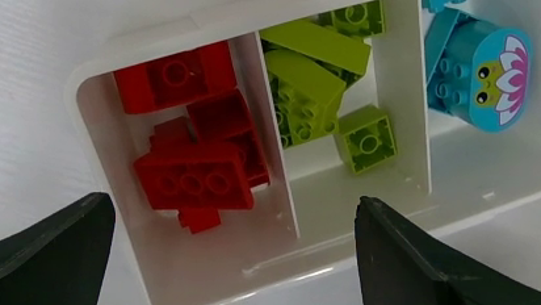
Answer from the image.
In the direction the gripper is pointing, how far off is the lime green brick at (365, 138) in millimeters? ~132mm.
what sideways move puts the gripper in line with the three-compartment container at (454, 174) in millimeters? Right 137mm.
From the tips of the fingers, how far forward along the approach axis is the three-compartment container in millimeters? ~115mm.
